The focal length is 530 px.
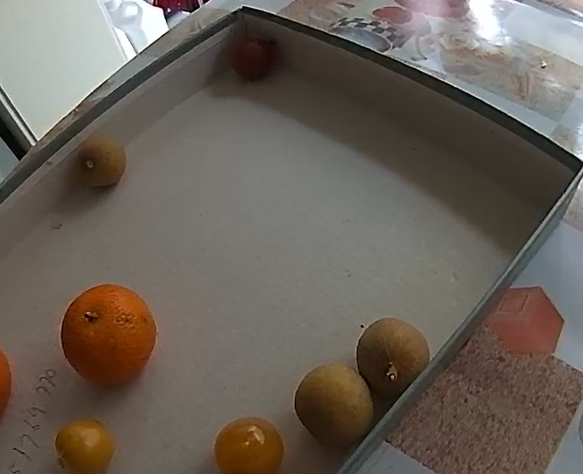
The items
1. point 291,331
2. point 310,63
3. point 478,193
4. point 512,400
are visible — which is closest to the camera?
point 512,400

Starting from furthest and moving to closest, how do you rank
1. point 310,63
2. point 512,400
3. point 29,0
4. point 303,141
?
point 29,0 > point 310,63 > point 303,141 > point 512,400

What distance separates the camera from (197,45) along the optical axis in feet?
0.950

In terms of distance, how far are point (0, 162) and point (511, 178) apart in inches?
45.63

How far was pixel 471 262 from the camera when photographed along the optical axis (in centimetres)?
20.4

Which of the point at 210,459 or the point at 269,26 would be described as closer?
the point at 210,459

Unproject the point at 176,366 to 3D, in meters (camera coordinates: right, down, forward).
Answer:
(-0.046, 0.049, 0.200)

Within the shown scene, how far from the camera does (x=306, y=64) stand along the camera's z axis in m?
0.282

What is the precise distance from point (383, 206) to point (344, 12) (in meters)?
0.174

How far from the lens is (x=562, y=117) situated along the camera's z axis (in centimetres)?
25.5

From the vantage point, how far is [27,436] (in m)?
0.194

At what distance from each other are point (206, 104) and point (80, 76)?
1.100m

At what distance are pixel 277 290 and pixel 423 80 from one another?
119 mm

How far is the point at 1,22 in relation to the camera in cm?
98.1

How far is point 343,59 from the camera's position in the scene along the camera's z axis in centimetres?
26.4

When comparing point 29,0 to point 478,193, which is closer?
point 478,193

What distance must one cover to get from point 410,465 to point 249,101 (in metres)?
0.200

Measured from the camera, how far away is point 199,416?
187 millimetres

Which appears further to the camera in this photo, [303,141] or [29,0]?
[29,0]

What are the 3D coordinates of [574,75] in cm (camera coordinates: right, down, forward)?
(16.3, -10.8, 27.6)

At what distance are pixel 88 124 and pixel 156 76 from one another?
0.046 m

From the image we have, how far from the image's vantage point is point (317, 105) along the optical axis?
10.53 inches

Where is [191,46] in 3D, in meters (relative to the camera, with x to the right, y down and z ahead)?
(-0.059, -0.112, 0.288)
